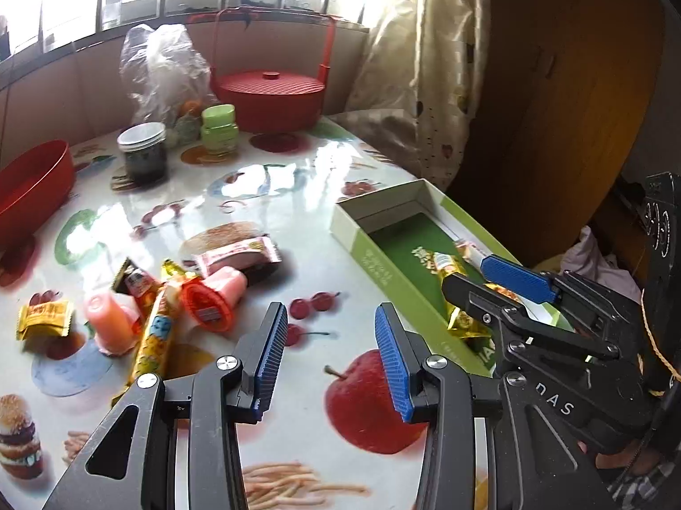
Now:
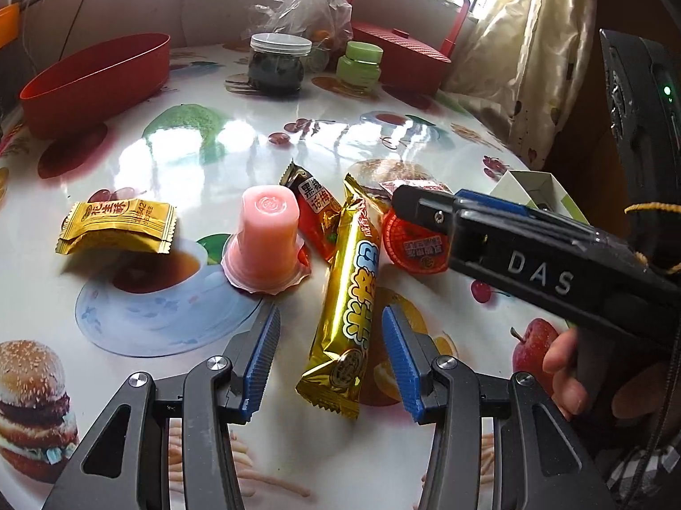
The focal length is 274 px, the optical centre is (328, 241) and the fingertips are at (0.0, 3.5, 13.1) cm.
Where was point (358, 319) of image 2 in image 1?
[144, 369]
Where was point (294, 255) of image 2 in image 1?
[127, 329]
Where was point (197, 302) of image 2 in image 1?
[85, 362]
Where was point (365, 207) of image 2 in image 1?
[166, 288]
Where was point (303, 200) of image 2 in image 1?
[130, 290]
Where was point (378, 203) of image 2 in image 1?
[182, 279]
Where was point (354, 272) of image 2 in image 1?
[147, 338]
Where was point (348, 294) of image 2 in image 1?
[140, 352]
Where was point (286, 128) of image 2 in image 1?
[144, 219]
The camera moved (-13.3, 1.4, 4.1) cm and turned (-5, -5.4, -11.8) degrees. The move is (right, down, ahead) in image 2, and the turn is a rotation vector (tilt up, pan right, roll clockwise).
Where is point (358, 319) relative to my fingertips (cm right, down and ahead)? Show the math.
Same point in image 1: (144, 369)
Lens distortion: too large to triangulate
Depth ≈ 11.2 cm
Right of the camera = (x - centre x) · depth / focal length = (358 - 328) · 11.2 / 274 = 1.2 cm
Down from the camera = (y - centre y) · depth / focal length = (319 - 241) · 11.2 / 274 = 3.2 cm
From the fingertips = (right, down, depth) - fingertips = (1.2, 3.2, 11.2) - (0.0, 3.5, 13.1) = (1.2, -0.3, -1.9) cm
Between the fingers? yes
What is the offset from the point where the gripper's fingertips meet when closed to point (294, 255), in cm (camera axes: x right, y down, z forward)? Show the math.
Same point in image 1: (127, 329)
Lens distortion: too large to triangulate
Depth ≈ 13.8 cm
Right of the camera = (x - centre x) · depth / focal length = (294 - 328) · 13.8 / 274 = -1.7 cm
Down from the camera = (y - centre y) · depth / focal length = (255 - 241) · 13.8 / 274 = 0.7 cm
From the fingertips = (right, down, depth) - fingertips = (-1.7, 0.7, 13.8) - (0.0, 3.5, 13.1) = (-1.7, -2.8, 0.7) cm
Between the fingers? no
